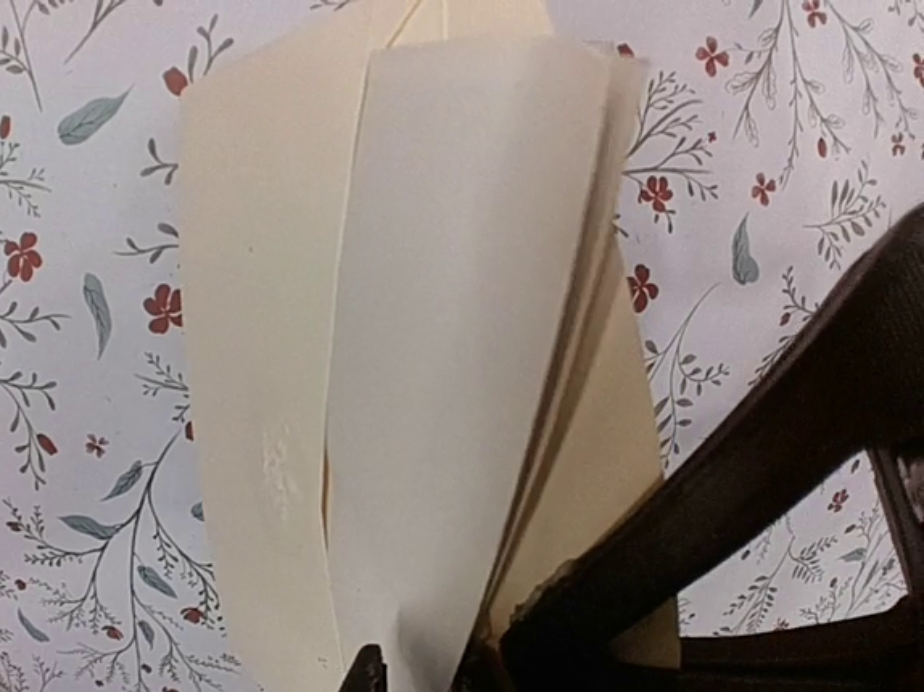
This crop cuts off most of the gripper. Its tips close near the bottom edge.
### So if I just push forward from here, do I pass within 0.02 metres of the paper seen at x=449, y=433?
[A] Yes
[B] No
[B] No

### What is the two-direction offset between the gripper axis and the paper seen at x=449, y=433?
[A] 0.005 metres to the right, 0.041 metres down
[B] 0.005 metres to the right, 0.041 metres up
[B] 0.005 metres to the right, 0.041 metres up

